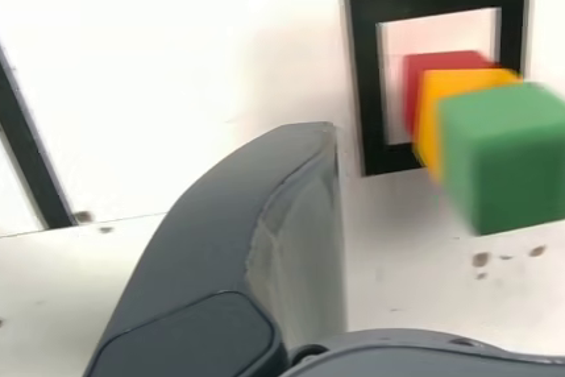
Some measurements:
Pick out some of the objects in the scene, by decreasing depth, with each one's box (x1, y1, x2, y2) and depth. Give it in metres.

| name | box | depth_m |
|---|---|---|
| red cube | [402, 50, 497, 136] | 0.261 |
| yellow cube | [414, 69, 520, 182] | 0.230 |

